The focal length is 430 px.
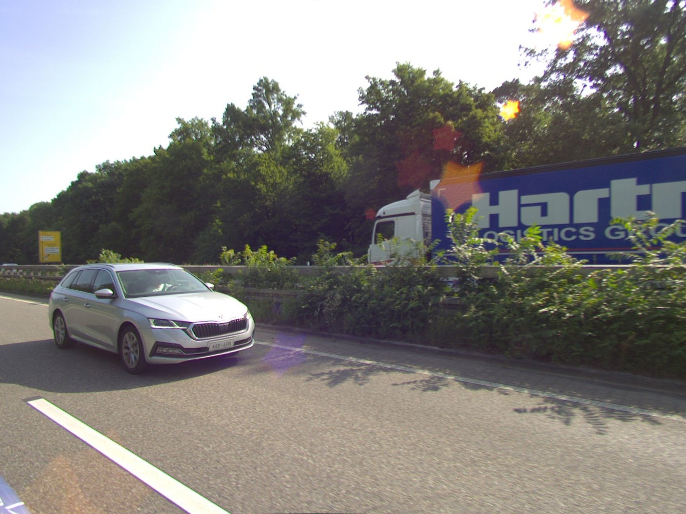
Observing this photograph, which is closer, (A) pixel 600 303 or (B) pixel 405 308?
(A) pixel 600 303

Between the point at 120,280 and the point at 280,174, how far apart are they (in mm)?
46430

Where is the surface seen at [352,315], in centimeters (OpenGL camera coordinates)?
(16, -108, -820)

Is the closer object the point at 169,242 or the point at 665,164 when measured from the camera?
the point at 665,164

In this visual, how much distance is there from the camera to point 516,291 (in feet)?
22.0

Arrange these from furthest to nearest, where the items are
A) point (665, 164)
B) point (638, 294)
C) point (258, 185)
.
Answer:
point (258, 185), point (665, 164), point (638, 294)

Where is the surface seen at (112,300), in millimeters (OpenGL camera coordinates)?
(-4130, -757, -7443)

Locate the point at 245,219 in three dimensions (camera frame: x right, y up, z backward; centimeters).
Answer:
(-1136, 424, -4878)

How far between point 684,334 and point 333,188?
44.2m

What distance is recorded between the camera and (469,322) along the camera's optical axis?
6723 millimetres

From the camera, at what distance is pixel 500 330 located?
6.08m

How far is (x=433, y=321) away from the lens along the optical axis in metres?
7.24

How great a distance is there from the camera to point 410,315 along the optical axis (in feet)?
24.0

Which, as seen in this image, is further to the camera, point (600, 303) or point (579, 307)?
point (579, 307)

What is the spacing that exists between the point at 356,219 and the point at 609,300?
46.1 m

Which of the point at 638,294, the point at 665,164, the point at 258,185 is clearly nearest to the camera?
the point at 638,294

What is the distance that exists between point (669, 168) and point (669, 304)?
7410 millimetres

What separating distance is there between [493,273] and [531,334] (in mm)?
1290

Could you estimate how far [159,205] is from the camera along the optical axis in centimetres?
7020

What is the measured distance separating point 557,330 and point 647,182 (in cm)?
781

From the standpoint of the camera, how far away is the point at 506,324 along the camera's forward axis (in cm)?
612

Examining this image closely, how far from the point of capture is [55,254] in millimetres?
64732

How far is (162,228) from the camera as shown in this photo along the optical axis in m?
62.2
